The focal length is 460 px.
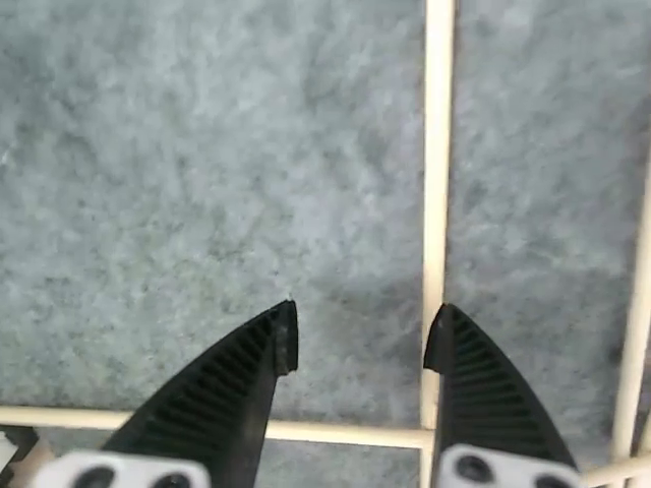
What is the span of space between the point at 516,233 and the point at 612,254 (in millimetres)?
29

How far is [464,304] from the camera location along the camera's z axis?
0.454ft

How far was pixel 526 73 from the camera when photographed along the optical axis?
11.0 cm

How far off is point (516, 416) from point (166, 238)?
100 mm

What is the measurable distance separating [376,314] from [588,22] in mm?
92

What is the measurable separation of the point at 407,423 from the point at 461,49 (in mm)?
120

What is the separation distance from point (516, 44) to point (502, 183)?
3.4 cm

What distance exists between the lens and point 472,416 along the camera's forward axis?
89mm

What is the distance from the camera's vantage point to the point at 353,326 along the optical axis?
0.143 metres

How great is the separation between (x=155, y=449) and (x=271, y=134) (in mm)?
76

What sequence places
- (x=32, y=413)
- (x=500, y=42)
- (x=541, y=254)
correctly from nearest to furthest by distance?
1. (x=500, y=42)
2. (x=541, y=254)
3. (x=32, y=413)

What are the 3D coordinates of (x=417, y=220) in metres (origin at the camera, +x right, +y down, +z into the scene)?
(0.023, -0.007, 0.127)

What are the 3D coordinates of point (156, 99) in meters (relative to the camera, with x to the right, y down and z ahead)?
(-0.044, -0.036, 0.114)

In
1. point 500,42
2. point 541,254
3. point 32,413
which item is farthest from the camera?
point 32,413

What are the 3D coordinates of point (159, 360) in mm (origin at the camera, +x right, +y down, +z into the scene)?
(-57, 38, 150)

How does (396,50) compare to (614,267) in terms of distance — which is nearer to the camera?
(396,50)

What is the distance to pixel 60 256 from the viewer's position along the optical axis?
134mm

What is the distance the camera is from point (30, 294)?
0.140 m

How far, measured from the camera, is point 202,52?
0.109 meters

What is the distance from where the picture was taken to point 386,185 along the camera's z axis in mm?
123

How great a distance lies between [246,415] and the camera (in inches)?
3.60
